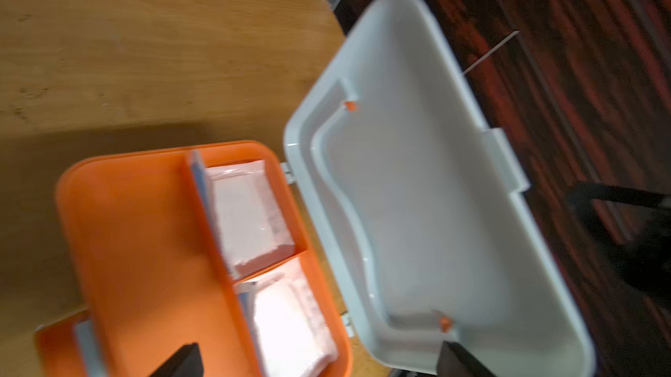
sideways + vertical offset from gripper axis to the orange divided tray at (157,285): Left: 11.3 cm; down: 4.2 cm
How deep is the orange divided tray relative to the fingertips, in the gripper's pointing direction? 8.2 cm
